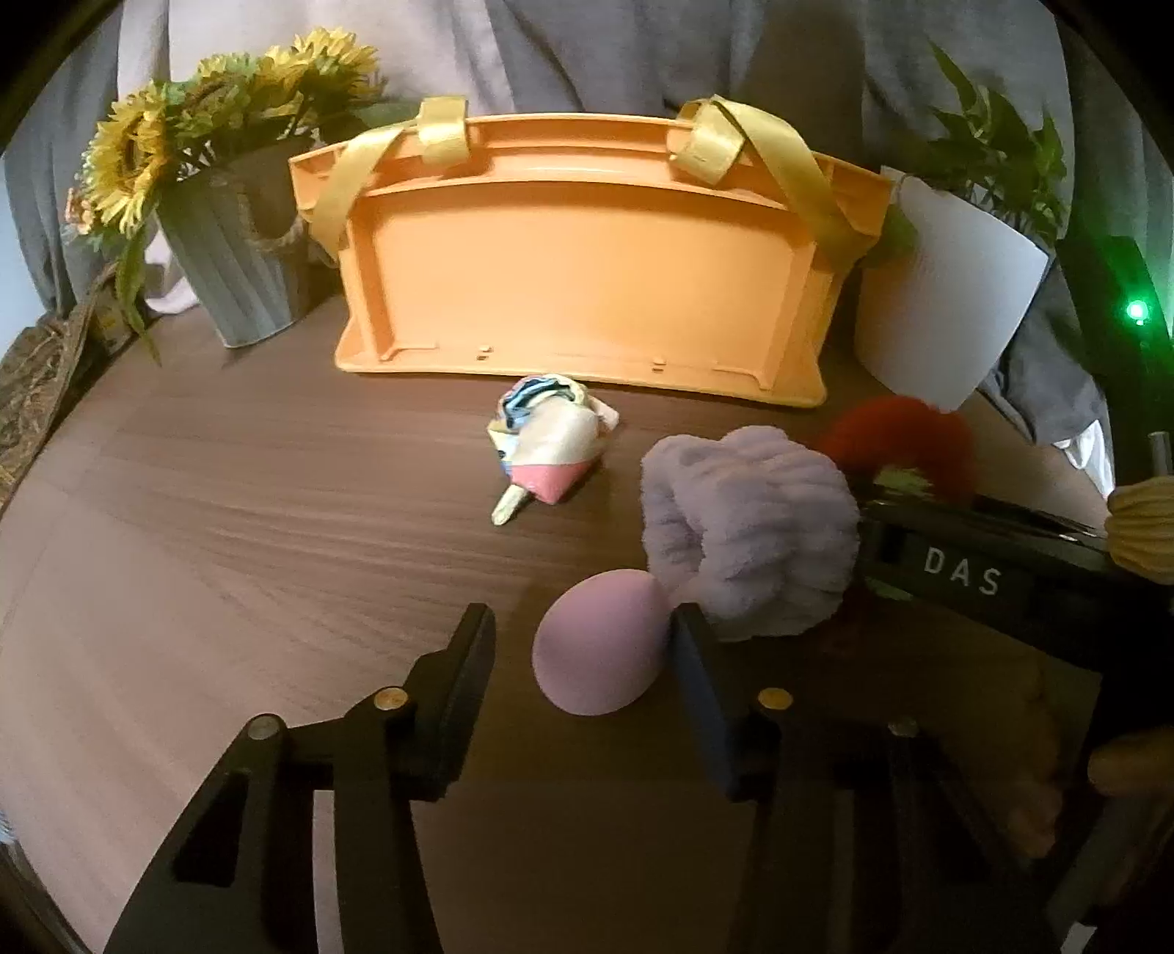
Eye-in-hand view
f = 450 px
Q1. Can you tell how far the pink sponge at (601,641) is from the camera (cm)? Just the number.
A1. 11.1

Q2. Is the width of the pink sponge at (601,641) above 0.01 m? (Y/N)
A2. Y

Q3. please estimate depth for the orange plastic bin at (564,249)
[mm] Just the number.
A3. 186

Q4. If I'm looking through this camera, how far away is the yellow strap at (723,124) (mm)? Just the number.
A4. 119

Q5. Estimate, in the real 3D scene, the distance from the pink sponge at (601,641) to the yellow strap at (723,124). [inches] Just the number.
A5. 7.2

